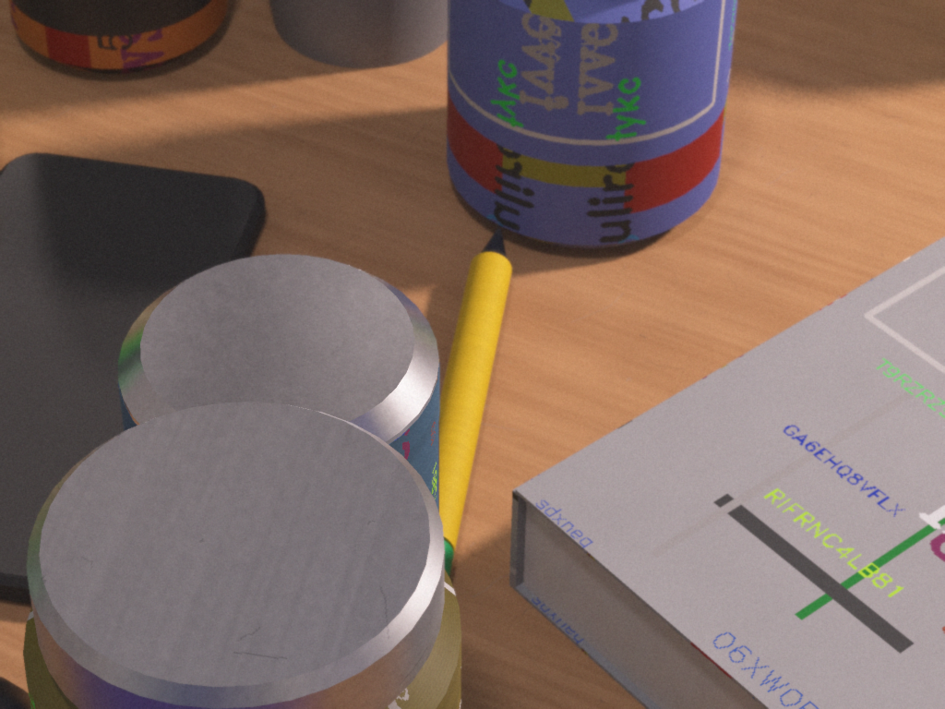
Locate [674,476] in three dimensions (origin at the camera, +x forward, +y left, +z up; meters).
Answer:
(0.506, -0.044, -0.026)

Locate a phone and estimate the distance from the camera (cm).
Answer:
(86, 304), 58.1 cm

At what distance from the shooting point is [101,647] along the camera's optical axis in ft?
1.022

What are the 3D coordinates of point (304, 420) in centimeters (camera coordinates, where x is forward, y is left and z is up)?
(34.4, 2.5, -1.0)

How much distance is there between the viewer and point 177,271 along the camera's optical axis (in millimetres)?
590

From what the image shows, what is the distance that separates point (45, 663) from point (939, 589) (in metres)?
0.221

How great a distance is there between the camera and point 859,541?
492 millimetres

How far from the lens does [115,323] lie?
0.576 meters

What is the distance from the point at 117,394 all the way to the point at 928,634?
0.661 ft

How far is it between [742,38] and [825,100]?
0.037 metres

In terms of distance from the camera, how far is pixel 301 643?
312 millimetres

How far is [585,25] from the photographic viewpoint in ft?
1.831

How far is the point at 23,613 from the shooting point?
1.694 feet

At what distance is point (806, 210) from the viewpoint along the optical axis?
0.625m

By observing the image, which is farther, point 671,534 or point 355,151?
point 355,151

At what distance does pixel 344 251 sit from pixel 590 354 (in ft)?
0.243

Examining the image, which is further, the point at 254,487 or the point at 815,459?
the point at 815,459
